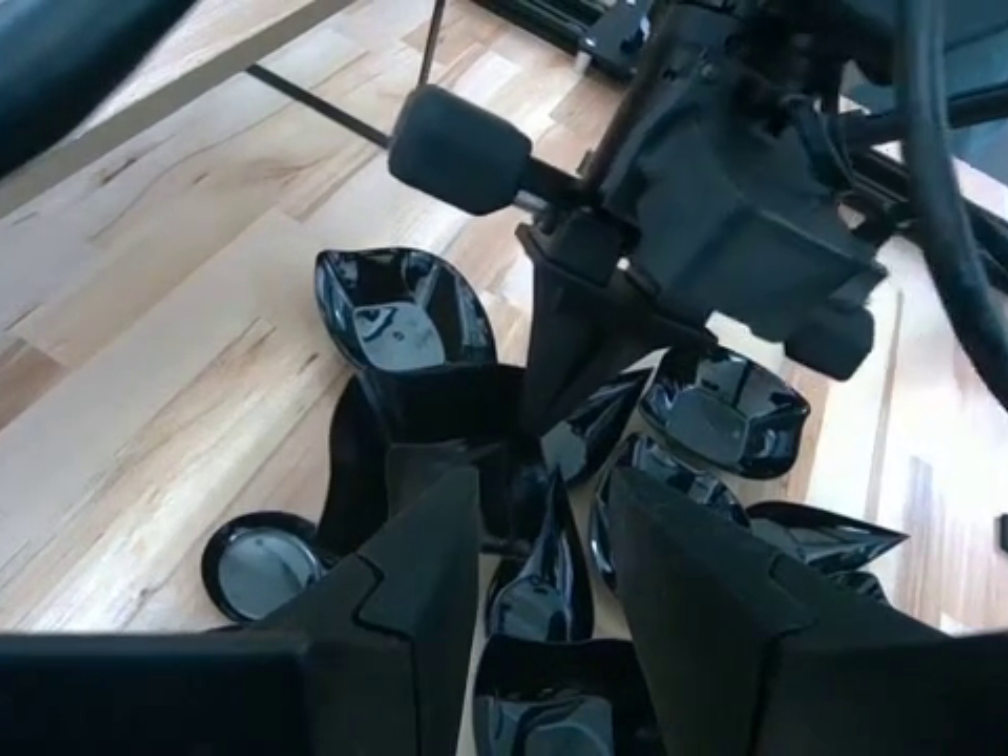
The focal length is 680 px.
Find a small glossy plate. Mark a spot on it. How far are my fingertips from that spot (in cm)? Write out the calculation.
Where the fingertips would meet: at (550, 503), depth ≈ 11.0 cm
Small glossy plate: at (727, 412), depth ≈ 37.7 cm
Forward = object depth - fingertip depth = 37.7 - 11.0 = 26.7 cm
Right of the fingertips ≈ 12.3 cm
Down from the fingertips ≈ -0.4 cm
Straight-line distance = √(forward² + right² + down²) = √(26.7² + 12.3² + (-0.4)²) = 29.4 cm
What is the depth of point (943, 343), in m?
0.505
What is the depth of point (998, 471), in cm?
44.3
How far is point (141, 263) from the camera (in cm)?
35.4
